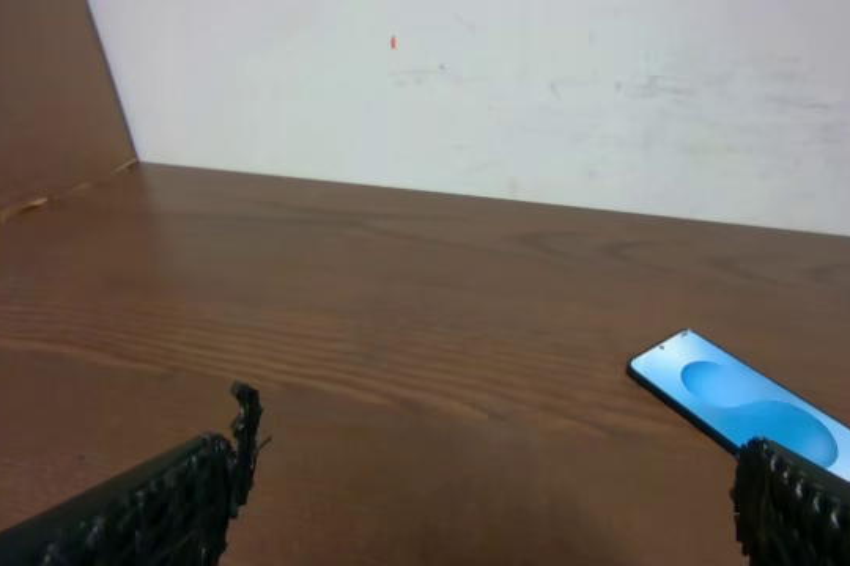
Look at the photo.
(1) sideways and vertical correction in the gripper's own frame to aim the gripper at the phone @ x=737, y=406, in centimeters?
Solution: right 16.1, down 14.6
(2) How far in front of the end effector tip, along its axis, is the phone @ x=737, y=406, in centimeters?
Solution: 19.3
